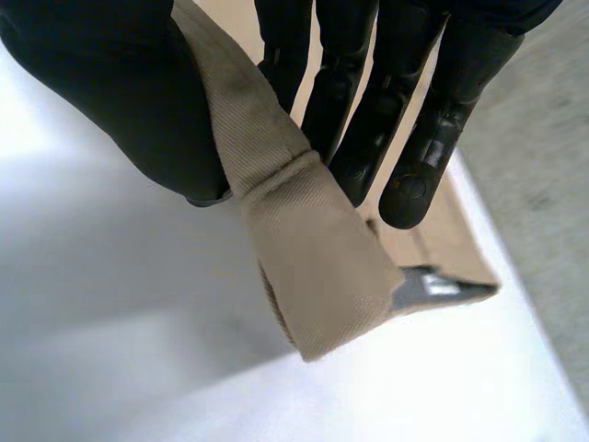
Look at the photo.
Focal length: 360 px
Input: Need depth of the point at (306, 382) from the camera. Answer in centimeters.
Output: I'd say 19.1 centimeters.
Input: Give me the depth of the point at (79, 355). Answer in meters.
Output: 0.128 meters from the camera.
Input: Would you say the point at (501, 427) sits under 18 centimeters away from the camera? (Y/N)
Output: N
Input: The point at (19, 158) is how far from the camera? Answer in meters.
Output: The point at (19, 158) sits about 0.139 meters away.
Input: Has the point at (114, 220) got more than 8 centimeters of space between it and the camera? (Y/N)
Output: Y
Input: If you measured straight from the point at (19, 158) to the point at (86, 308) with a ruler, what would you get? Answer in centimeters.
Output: That's roughly 6.4 centimeters.
